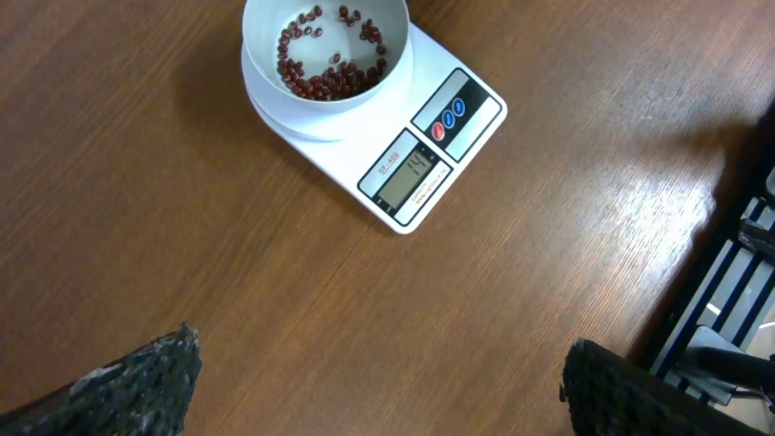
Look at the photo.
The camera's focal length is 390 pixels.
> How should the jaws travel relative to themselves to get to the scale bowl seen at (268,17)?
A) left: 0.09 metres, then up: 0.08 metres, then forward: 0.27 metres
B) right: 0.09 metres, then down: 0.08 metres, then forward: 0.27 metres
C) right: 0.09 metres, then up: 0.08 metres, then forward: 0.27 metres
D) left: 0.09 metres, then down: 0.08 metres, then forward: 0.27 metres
A)
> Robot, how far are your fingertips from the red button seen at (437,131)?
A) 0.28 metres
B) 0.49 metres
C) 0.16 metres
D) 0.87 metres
A)
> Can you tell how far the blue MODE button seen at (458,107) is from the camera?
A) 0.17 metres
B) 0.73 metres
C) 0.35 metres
C)
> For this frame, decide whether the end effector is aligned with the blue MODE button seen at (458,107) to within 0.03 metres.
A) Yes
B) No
B)
